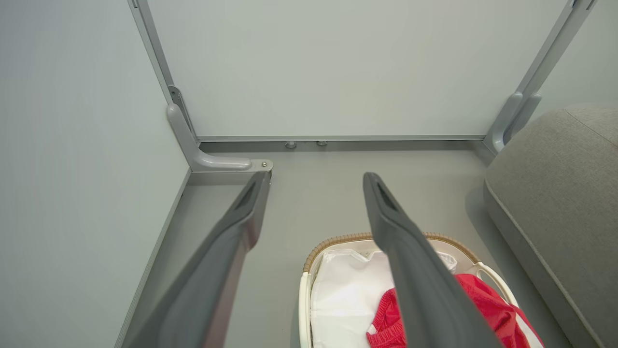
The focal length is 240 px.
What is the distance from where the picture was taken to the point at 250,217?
0.08m

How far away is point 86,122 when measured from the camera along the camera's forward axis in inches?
11.39

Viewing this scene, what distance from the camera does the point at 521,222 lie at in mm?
463

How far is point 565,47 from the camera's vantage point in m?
0.58

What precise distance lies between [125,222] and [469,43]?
813 mm

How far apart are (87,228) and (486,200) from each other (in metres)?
0.77

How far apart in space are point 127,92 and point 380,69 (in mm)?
540

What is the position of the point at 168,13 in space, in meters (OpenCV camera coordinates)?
(-0.296, -0.321, 0.477)

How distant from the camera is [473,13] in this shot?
52.1 cm

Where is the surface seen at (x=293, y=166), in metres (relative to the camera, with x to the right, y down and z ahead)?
(-0.049, 0.001, 0.736)

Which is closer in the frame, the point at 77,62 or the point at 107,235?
the point at 77,62

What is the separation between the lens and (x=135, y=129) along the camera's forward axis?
0.39 m

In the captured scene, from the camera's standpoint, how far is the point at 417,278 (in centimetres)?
6.4

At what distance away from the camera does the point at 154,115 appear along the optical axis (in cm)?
44.7

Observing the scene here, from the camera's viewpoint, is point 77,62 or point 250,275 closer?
point 77,62

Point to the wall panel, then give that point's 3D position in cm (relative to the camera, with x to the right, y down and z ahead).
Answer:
(338, 67), at (7.2, -24.7, 58.7)

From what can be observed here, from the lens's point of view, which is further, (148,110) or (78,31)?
(148,110)

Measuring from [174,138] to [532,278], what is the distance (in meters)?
0.81
